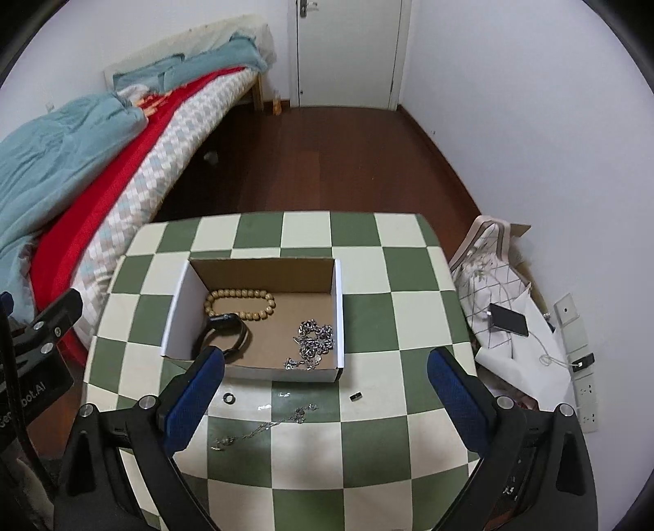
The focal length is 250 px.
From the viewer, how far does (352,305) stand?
32.5 centimetres

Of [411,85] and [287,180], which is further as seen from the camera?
[411,85]

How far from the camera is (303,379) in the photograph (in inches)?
9.97

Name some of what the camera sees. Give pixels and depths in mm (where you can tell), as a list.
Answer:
- black band [223,335]
- thin silver chain [262,427]
- white door [348,53]
- wooden bead bracelet [241,304]
- small dark clasp [357,395]: 257 mm
- phone [509,319]: 570 mm

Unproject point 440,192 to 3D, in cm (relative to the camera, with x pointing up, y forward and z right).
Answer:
(45.7, 120.6, 62.0)

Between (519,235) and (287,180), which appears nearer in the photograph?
(519,235)

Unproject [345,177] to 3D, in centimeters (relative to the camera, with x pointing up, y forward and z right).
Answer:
(51.1, 122.0, 10.2)

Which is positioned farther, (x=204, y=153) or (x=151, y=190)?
(x=204, y=153)

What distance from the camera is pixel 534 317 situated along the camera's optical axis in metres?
0.57

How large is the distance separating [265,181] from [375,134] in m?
0.90

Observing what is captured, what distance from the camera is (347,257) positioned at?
0.37 meters

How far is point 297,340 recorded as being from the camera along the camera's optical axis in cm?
29.6

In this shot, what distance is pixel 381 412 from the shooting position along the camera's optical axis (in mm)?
251

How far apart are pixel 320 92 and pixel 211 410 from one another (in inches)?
90.20

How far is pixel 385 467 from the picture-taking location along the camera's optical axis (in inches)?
8.48

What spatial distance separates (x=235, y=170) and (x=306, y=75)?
1.17 meters

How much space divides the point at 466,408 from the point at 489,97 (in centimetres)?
127.6

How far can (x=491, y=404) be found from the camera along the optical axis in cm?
6.3
